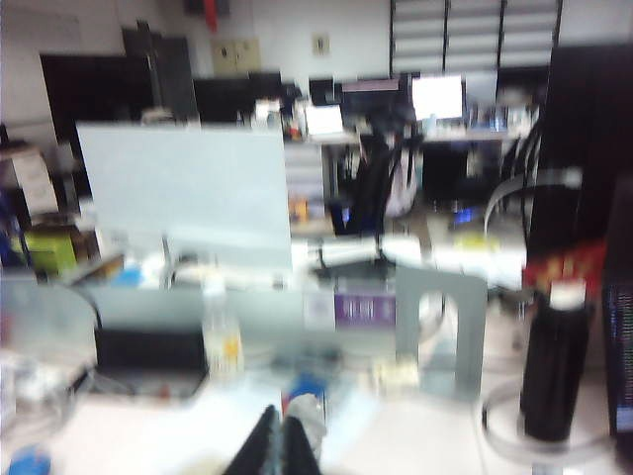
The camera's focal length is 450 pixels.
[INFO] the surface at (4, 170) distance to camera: 436.0 cm
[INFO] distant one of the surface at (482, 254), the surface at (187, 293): The surface at (482, 254)
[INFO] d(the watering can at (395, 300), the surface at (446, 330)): Can't see any watering can
